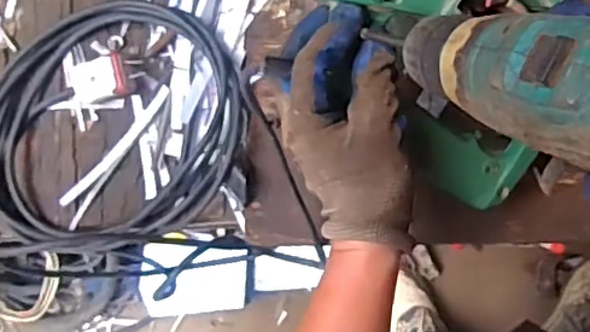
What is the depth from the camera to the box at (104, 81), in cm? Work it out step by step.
Edge pixels: (69, 87), (125, 69)
Actual size across the view ≈ 4.8 cm
Apparent size = sqrt((125 - 69)^2 + (87 - 69)^2) = 59 px
Focal length ≈ 680 px
Depth = focal length * actual size / apparent size = 680 * 4.8 / 59 = 55.3 cm
